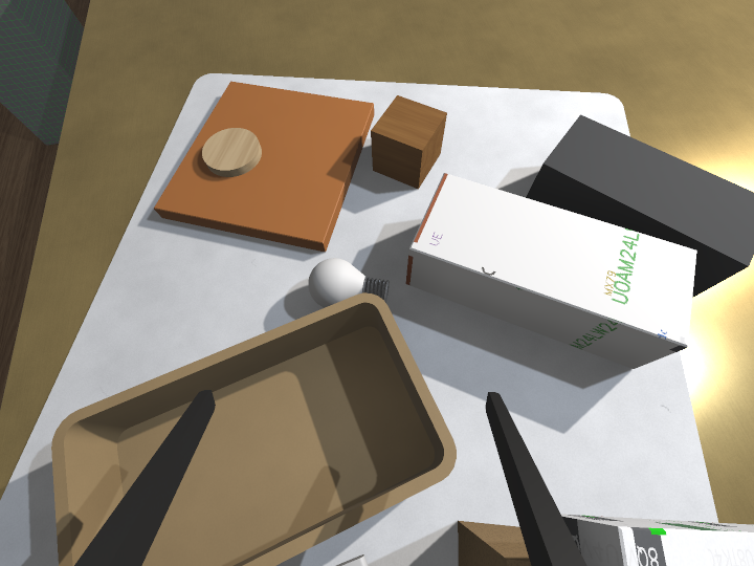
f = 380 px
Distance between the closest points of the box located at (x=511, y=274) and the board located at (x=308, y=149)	58 millimeters
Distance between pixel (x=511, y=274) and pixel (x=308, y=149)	172 millimeters
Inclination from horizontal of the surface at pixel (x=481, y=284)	90°
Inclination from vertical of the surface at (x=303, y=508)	90°
